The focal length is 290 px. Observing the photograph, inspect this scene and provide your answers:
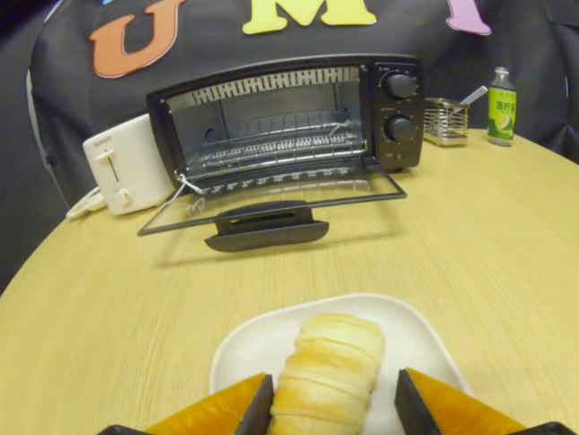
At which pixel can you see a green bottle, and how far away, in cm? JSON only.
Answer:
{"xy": [502, 107], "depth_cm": 43.6}

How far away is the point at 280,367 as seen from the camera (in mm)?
153

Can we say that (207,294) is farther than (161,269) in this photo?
No

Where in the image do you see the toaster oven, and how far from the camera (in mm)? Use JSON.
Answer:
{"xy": [285, 120], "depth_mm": 523}

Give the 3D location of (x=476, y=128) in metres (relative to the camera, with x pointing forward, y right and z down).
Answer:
(0.730, 0.537, -0.343)

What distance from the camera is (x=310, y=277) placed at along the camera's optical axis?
22.5 centimetres

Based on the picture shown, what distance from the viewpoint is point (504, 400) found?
96mm

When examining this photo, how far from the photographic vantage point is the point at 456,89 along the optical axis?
0.675 metres

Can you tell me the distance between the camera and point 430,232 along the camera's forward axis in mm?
250

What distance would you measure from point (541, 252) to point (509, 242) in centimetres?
3.5

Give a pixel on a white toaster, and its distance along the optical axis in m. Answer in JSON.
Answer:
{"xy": [123, 165], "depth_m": 0.374}

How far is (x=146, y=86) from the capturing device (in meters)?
0.658

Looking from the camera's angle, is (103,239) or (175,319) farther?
(103,239)

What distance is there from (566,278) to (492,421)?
0.614 ft

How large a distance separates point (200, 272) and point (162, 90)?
253 millimetres

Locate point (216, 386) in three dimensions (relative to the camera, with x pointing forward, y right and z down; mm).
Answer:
(139, -47, 107)

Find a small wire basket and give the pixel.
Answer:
(445, 121)

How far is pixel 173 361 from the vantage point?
17.3 centimetres

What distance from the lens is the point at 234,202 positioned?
37.9 cm

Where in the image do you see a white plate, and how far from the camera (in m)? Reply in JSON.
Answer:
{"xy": [420, 349], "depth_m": 0.144}

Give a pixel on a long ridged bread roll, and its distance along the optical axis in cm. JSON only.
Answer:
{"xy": [325, 394], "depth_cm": 10.7}

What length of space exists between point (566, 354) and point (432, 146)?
459mm
